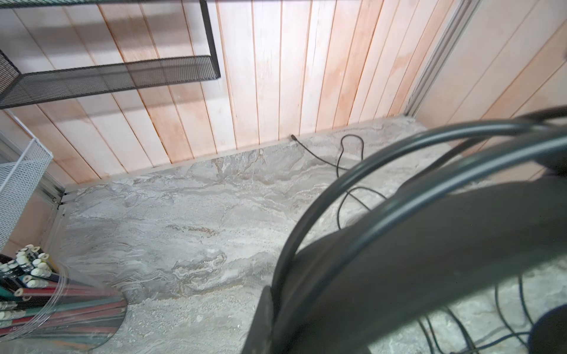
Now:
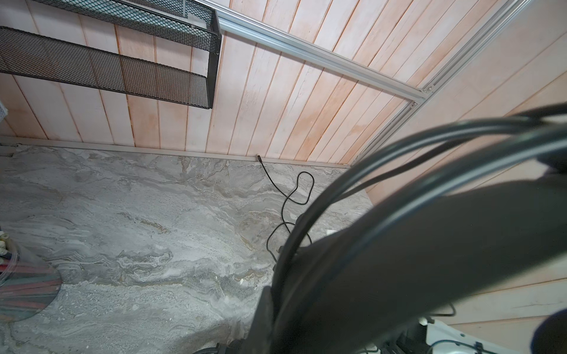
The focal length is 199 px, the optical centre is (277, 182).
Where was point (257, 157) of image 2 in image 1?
[291, 137]
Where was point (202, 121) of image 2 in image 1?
[223, 114]
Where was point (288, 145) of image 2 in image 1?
[322, 112]
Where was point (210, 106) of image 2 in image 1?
[218, 76]
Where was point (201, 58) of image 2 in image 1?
[201, 40]
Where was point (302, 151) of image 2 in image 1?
[340, 114]
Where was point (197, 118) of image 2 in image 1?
[217, 112]
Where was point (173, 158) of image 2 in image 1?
[206, 163]
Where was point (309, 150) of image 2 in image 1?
[347, 111]
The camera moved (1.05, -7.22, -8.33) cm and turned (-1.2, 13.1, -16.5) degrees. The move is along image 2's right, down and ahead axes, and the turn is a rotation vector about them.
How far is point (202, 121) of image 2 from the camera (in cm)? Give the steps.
In image 1: (223, 114)
Lens distortion: small
With the camera's turn undone = (223, 114) rotated by (1.2, -13.1, 16.5) degrees = (195, 83)
Disparity in y = 83 − 121 = -38 px
Pixels from centre = 83 − 182 = -99 px
Depth = (focal length × move down − pixels from centre × move ahead) / disparity = (199 × (-7.22) − (-99) × (-8.33)) / (-38) = (-1436.78 − 824.67) / (-38) = -2261.45 / (-38) = 59.5 cm
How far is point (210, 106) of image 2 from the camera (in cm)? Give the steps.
In image 1: (218, 76)
Lens distortion: small, but non-square pixels can throw off triangulation
Depth by eye ≈ 40.2 cm
